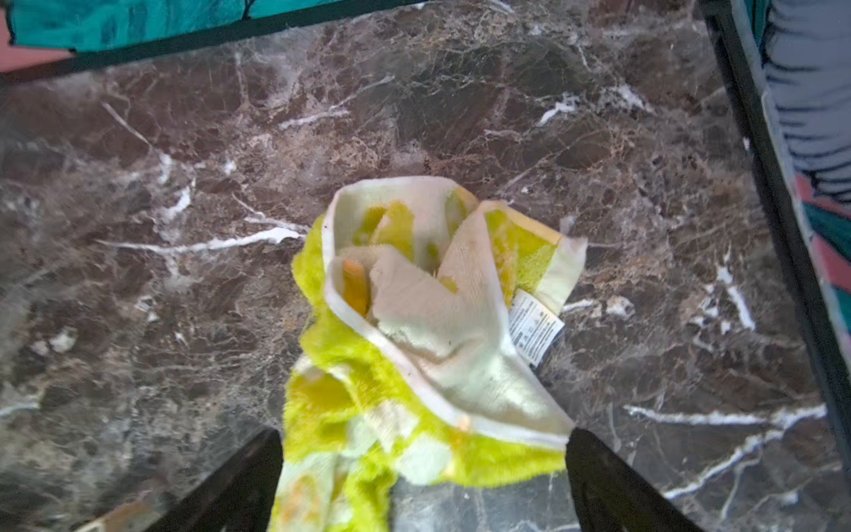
teleop check: sideways distance from claw to the cloth at <418, 397>?

left: 0.2 cm

Going 2.2 cm along the direction the fingers point: short of the cloth at <418, 397> still?
A: Yes
B: No

A: Yes

